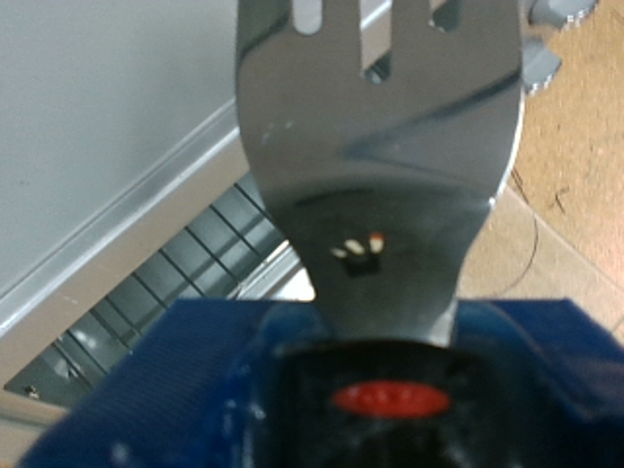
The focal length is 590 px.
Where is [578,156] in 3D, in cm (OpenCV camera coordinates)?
(21.2, -6.3, 49.6)

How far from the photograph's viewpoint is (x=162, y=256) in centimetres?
32.1

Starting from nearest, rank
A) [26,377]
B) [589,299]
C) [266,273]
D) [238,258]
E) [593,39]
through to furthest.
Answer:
[26,377] → [238,258] → [266,273] → [589,299] → [593,39]

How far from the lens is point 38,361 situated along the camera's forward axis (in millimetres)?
273

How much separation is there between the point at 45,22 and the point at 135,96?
0.04m

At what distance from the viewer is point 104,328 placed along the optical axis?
0.31 m

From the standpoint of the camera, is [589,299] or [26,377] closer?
[26,377]

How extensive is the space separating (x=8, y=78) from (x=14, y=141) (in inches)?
0.97

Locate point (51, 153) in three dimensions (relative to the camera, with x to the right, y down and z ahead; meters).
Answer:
(-0.094, -0.028, 0.210)

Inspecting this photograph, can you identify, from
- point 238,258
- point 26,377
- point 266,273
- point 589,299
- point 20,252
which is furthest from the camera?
point 589,299

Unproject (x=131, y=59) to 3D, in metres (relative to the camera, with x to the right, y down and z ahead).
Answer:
(-0.070, -0.064, 0.221)

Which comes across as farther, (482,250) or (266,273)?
(482,250)

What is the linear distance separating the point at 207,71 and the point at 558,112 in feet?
1.23

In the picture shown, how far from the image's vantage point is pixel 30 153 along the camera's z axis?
0.21 meters

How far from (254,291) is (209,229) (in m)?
0.06

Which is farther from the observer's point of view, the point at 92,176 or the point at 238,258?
the point at 238,258

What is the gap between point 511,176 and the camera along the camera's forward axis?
0.49m

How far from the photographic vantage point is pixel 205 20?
8.94 inches

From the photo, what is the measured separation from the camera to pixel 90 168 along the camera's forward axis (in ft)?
0.69

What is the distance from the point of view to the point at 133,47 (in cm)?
22.2

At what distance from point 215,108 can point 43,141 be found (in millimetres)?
61

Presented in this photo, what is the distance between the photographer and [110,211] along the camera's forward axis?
8.18 inches
